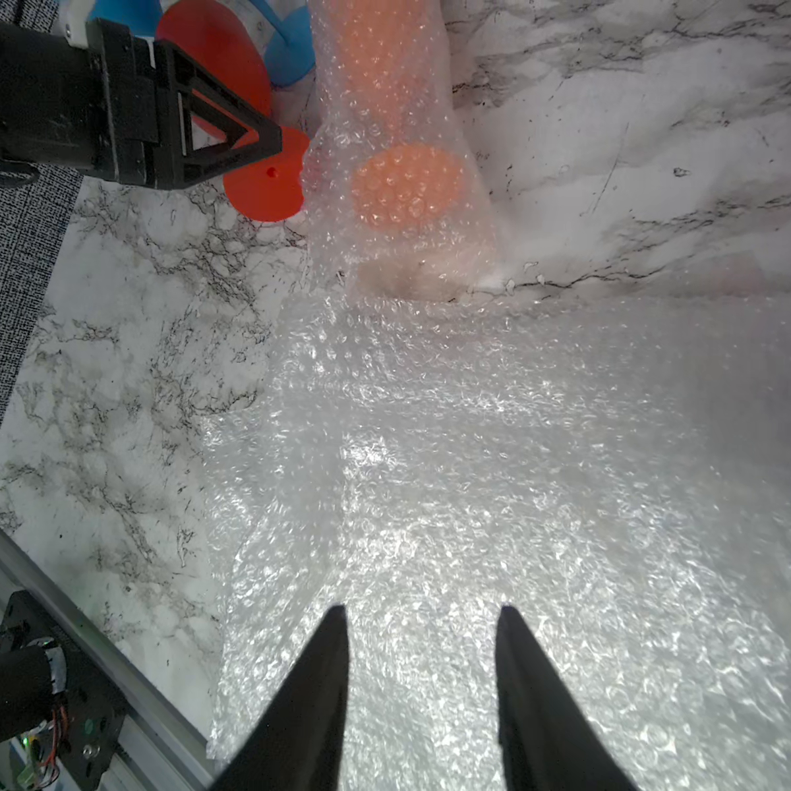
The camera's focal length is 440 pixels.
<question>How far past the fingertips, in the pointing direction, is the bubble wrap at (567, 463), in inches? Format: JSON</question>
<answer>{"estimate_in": 5.4}</answer>
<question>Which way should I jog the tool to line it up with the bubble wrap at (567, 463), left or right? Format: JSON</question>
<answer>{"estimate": "right"}</answer>
